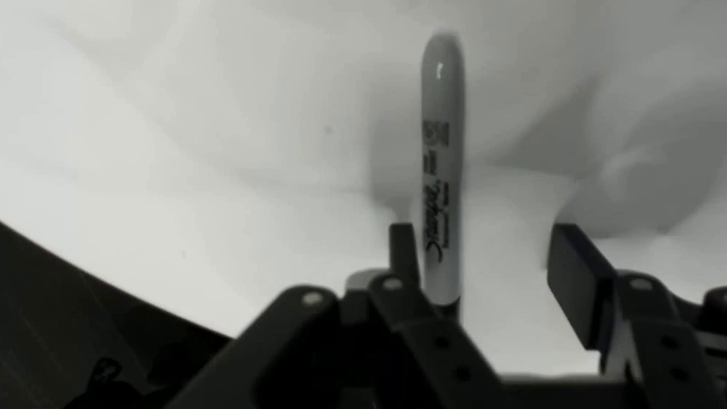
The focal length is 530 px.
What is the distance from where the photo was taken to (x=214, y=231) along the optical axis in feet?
0.637

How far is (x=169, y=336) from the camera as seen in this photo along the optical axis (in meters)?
1.381

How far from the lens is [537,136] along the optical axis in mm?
150

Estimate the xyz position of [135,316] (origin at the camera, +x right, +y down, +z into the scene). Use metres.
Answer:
(-0.573, 0.283, 1.368)

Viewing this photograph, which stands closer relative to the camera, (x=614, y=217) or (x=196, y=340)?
(x=614, y=217)

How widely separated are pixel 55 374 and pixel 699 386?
1826mm

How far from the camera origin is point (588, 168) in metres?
0.152

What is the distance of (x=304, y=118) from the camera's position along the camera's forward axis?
16.3 centimetres

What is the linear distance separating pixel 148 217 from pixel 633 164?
0.534ft

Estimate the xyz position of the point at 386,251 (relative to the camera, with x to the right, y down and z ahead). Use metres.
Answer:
(0.008, 0.016, 0.183)

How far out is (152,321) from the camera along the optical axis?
4.478 ft

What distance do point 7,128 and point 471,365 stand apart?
7.10 inches

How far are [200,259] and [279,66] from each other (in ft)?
0.277

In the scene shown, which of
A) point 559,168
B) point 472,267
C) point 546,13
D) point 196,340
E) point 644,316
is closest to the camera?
point 644,316

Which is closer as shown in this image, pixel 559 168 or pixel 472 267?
pixel 559 168

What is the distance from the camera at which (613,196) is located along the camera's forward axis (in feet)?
0.509

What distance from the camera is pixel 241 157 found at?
0.575ft

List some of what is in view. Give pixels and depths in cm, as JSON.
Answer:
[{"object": "pen", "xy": [443, 168], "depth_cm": 15.5}]
